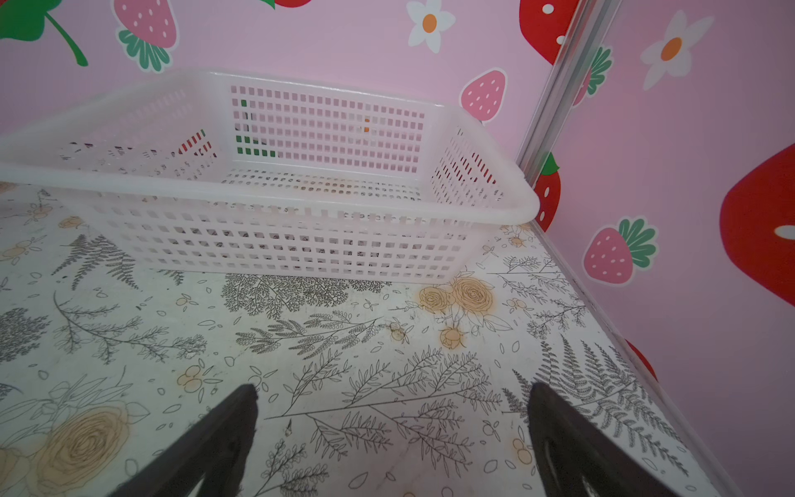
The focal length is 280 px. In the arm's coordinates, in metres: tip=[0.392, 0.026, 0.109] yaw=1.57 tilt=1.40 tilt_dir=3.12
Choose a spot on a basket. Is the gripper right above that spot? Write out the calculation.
Basket: at (225, 173)
Where the gripper would land: (367, 492)
Gap right in the picture ≈ -0.206 m
Gap up in the picture ≈ 0.298 m
Picture right, in the arm's axes = (cos(yaw), sin(yaw)) = (cos(1.57), sin(1.57)) = (0.001, 1.000)
Picture up, in the arm's axes = (-sin(yaw), cos(yaw)) = (-1.000, 0.001)
Move = gap right × picture right + gap up × picture up = -0.206 × (0.001, 1.000) + 0.298 × (-1.000, 0.001) = (-0.298, -0.206) m
New position = tip + move = (0.392, 0.026) + (-0.298, -0.206) = (0.094, -0.180) m
Distance to move = √((-0.298)² + (-0.206)²) = 0.362 m
Lined up (within 0.02 m)? 0.362 ≥ 0.02, so no
